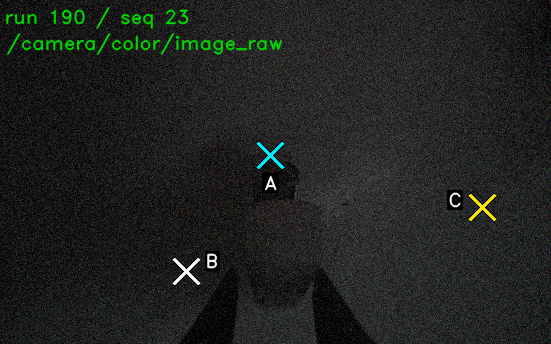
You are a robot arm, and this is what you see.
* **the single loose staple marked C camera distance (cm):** 11
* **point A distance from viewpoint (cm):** 10
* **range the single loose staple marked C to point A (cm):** 13
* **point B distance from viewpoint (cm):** 11
